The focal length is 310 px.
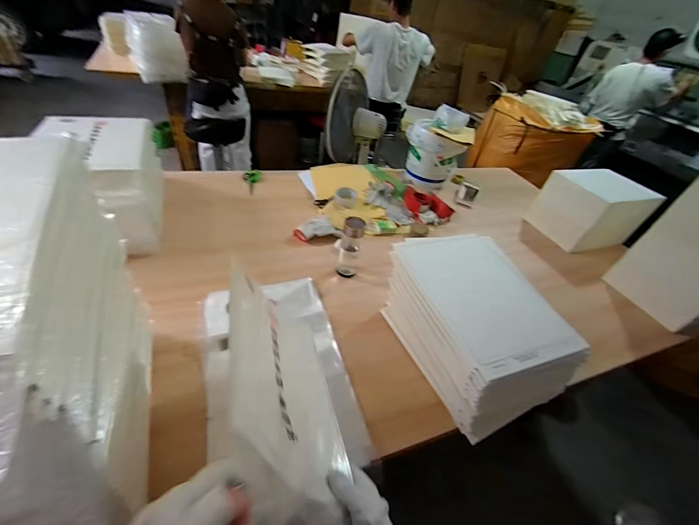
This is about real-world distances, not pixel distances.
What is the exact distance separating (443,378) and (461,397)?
0.06 meters

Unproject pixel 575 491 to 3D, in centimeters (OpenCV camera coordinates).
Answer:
(94.2, 95.3, 127.8)

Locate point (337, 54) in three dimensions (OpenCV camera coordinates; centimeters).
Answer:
(-9.6, -159.5, 234.6)

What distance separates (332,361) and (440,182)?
1056 millimetres

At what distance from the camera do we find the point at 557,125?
1.84 m

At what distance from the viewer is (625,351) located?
857mm

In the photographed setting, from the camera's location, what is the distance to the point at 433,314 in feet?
2.14

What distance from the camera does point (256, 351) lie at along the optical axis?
47.5 cm

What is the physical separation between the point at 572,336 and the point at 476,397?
21.8 cm

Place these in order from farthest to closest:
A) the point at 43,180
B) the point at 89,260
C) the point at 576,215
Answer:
the point at 576,215, the point at 89,260, the point at 43,180

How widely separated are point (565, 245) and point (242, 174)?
1.32 m

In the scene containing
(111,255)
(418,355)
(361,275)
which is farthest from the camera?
(361,275)

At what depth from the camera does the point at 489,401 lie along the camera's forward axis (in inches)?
24.48

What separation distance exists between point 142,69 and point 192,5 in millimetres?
669

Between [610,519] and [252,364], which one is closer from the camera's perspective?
[252,364]

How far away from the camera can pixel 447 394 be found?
651mm

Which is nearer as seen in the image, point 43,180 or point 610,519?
point 43,180

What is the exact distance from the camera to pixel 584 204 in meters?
1.07

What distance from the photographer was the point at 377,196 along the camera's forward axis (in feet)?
4.13

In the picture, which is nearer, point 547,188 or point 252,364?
point 252,364

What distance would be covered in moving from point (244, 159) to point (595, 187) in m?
2.10

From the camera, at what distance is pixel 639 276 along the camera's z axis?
0.95 m

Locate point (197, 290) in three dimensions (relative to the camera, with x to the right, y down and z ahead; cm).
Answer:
(-43.1, 8.0, 87.2)
